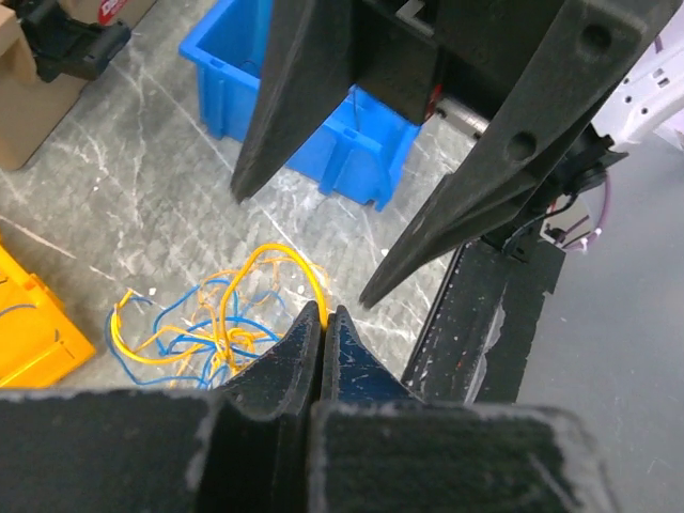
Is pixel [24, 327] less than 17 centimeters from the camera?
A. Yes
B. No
B.

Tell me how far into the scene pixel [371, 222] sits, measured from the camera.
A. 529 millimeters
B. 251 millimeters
A.

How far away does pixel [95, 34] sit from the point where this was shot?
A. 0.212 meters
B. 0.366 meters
B.

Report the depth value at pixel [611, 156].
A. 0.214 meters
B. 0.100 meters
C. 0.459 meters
C.

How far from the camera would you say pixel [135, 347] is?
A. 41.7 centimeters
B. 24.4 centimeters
A.

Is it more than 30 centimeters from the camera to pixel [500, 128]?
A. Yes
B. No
B.

